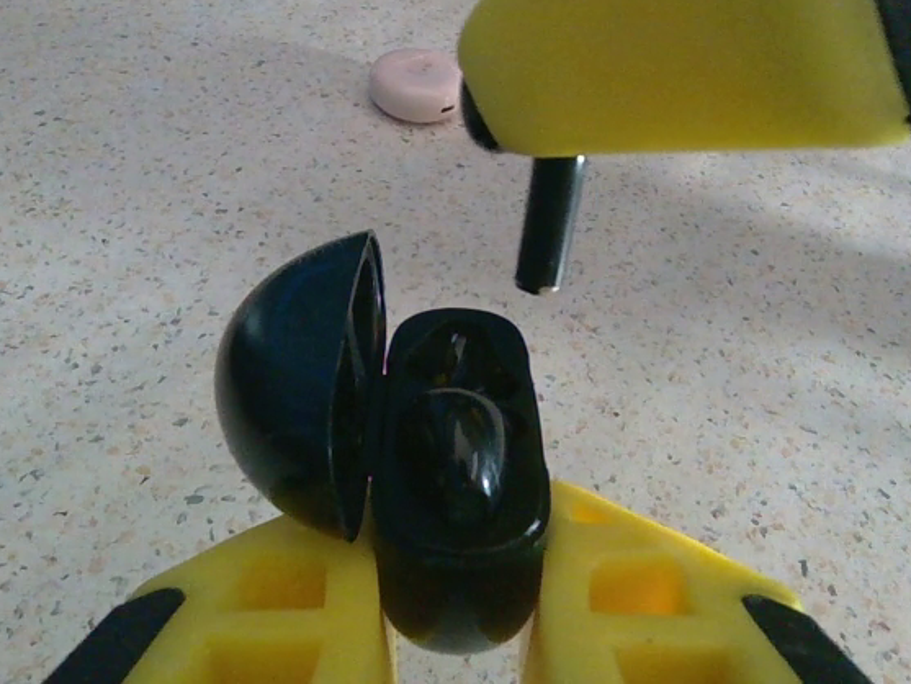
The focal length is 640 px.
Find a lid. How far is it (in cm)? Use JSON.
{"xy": [305, 344], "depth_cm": 6.6}
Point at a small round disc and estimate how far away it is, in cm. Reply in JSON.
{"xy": [412, 82], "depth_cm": 31.5}
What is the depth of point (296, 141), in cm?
30.0
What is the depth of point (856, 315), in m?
0.278
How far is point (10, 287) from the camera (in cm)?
22.0
